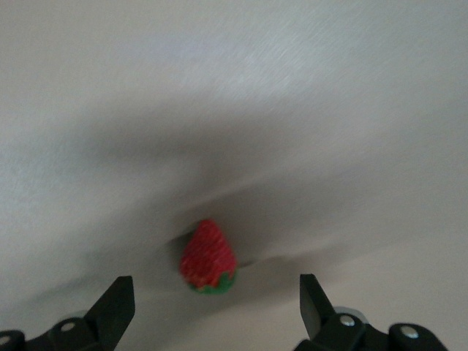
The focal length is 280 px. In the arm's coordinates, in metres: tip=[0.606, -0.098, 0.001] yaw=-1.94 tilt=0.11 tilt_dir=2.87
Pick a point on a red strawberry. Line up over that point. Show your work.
Red strawberry: at (208, 263)
Where the gripper would land: (217, 279)
Offset right in the image ≈ -0.003 m
Offset up in the image ≈ 0.019 m
Image right, in the arm's axes = (cos(yaw), sin(yaw)) = (cos(-1.94), sin(-1.94)) = (-0.361, -0.933)
Image up, in the arm's axes = (-sin(yaw), cos(yaw)) = (0.933, -0.361)
Move = offset right × image right + offset up × image up = -0.003 × (-0.361, -0.933) + 0.019 × (0.933, -0.361) = (0.019, -0.004) m
Target = tip + move = (0.606, -0.098) + (0.019, -0.004) = (0.625, -0.102) m
Distance to move = √(0.019² + (-0.004)²) = 0.019 m
Lined up already (within 0.02 m)? 0.019 < 0.02, so yes
